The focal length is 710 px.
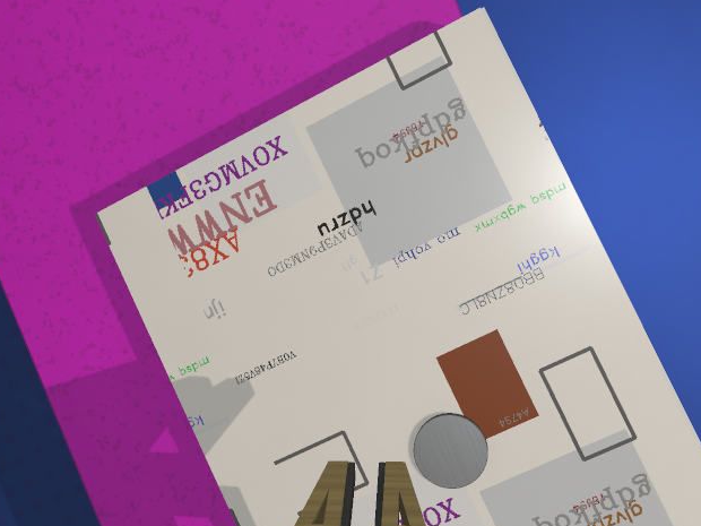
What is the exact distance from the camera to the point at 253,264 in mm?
197

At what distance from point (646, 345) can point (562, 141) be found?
0.06 metres

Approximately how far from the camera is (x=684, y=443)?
6.83 inches

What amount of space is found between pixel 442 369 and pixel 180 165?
10.5 cm

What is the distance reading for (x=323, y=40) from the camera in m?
0.21

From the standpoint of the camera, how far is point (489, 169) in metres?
0.18

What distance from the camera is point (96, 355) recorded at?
0.23 meters

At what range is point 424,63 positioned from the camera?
186 millimetres

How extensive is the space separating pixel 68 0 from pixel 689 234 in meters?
0.20

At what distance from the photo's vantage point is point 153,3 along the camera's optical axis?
22.7 cm

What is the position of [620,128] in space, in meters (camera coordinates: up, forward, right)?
(0.038, 0.197, 0.077)

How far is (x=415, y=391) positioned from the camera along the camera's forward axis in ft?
0.61

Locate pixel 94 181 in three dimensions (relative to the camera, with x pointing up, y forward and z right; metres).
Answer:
(0.026, 0.232, -0.081)

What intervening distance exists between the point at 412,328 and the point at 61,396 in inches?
4.80
